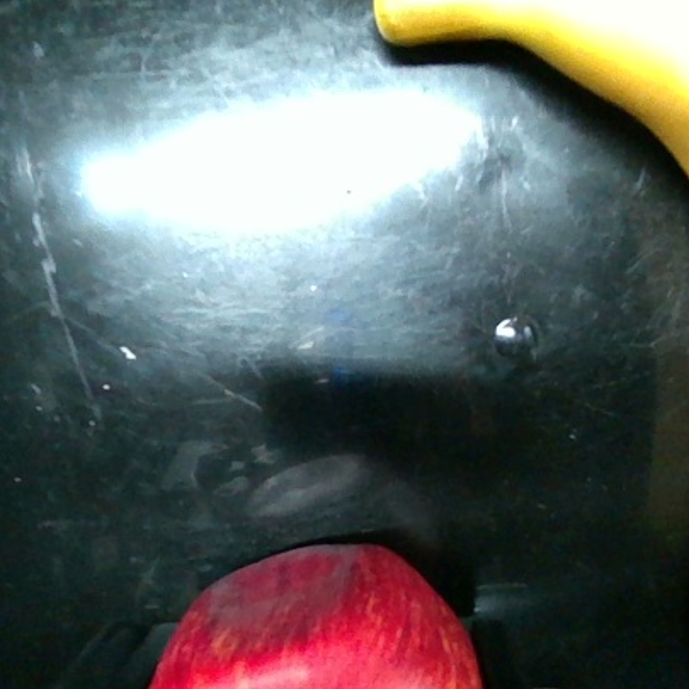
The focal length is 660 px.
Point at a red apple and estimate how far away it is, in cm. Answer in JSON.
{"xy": [317, 679], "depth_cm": 10.7}
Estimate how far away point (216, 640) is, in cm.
11.5
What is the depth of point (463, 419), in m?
0.159
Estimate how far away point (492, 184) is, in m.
0.149
